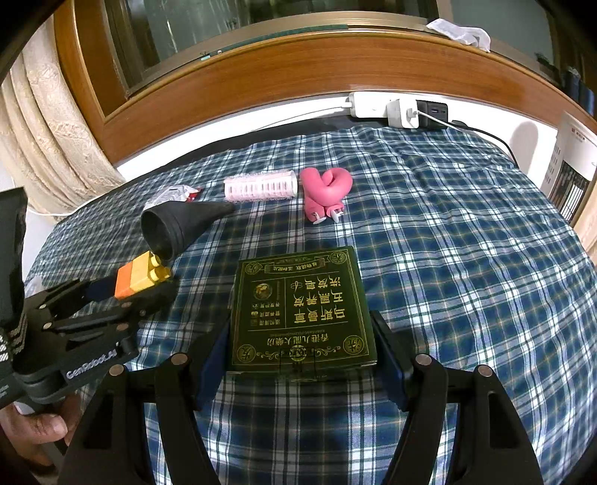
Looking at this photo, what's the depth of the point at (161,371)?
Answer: From the look of it, the point at (161,371) is 0.063 meters from the camera.
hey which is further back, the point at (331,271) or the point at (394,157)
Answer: Of the two, the point at (331,271) and the point at (394,157), the farther is the point at (394,157).
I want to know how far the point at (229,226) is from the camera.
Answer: The camera's distance to the point at (229,226) comes out to 0.206 meters.
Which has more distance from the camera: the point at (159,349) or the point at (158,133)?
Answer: Checking the point at (158,133) against the point at (159,349), the farther from the camera turns out to be the point at (158,133).
